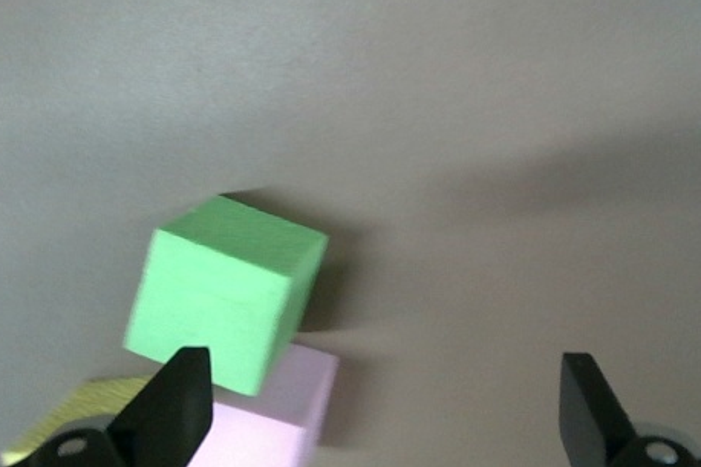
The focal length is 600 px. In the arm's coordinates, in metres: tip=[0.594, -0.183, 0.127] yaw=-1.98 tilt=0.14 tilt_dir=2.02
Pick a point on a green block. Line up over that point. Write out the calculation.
Green block: at (230, 271)
Spot straight below the gripper: (428, 233)
Error right in the picture ≈ -0.077 m
Error up in the picture ≈ 0.002 m
Picture right, in the arm's axes = (cos(yaw), sin(yaw)) = (cos(-1.98), sin(-1.98)) = (-0.398, -0.917)
Picture up, in the arm's axes = (-sin(yaw), cos(yaw)) = (0.917, -0.398)
Move = error right × picture right + error up × picture up = -0.077 × (-0.398, -0.917) + 0.002 × (0.917, -0.398) = (0.032, 0.070) m
Target = tip + move = (0.594, -0.183) + (0.032, 0.070) = (0.626, -0.113) m
Distance to move = √(0.032² + 0.070²) = 0.077 m
Lined up already (within 0.02 m)? 0.077 ≥ 0.02, so no
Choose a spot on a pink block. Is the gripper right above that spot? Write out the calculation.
Pink block: at (251, 460)
Spot straight below the gripper: (428, 233)
Error right in the picture ≈ -0.077 m
Error up in the picture ≈ -0.090 m
Picture right, in the arm's axes = (cos(yaw), sin(yaw)) = (cos(-1.98), sin(-1.98)) = (-0.398, -0.917)
Picture up, in the arm's axes = (-sin(yaw), cos(yaw)) = (0.917, -0.398)
Move = error right × picture right + error up × picture up = -0.077 × (-0.398, -0.917) + (-0.090) × (0.917, -0.398) = (-0.052, 0.106) m
Target = tip + move = (0.594, -0.183) + (-0.052, 0.106) = (0.542, -0.077) m
Distance to move = √((-0.052)² + 0.106²) = 0.118 m
Lined up (within 0.02 m)? 0.118 ≥ 0.02, so no
